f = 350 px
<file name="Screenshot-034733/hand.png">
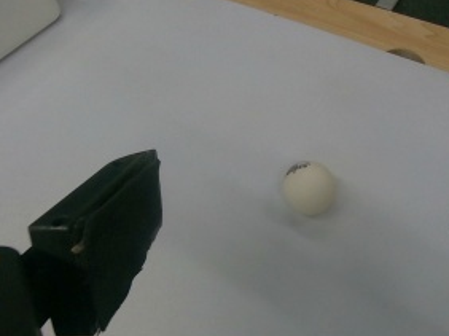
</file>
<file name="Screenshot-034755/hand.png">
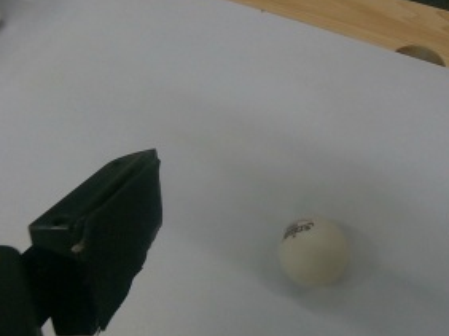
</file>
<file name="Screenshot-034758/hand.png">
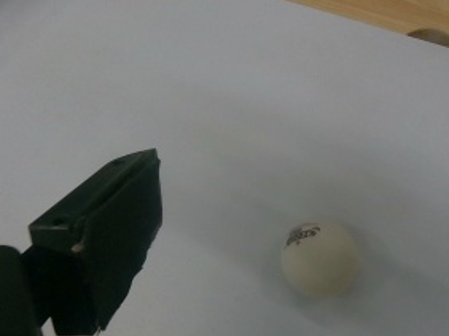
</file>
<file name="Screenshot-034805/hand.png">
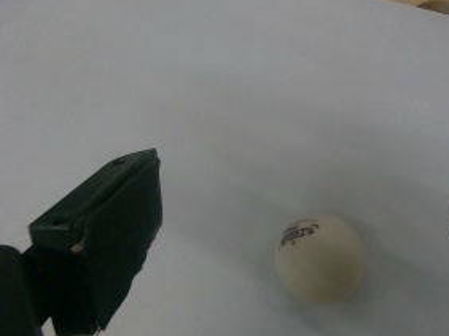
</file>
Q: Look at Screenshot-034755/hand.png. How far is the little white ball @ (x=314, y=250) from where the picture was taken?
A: Roughly 7.4 inches.
